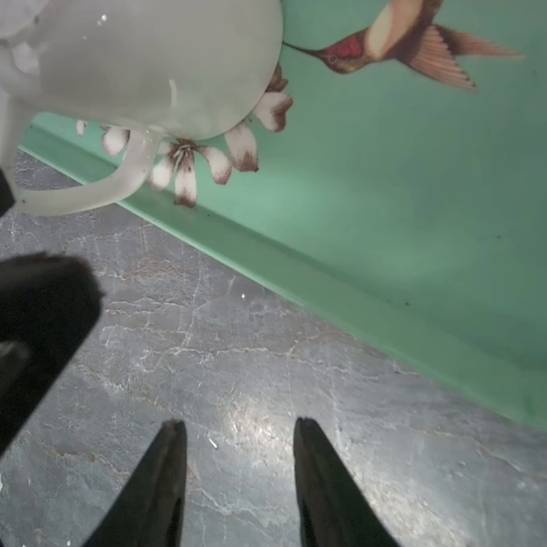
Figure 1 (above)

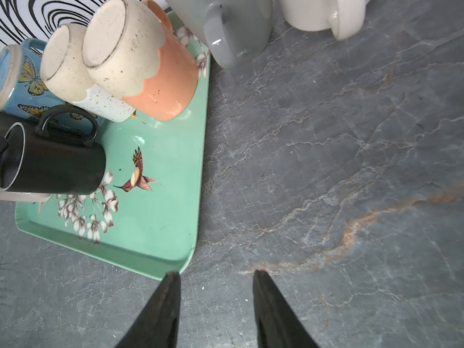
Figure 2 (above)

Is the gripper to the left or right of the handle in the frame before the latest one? Right.
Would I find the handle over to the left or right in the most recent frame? Left.
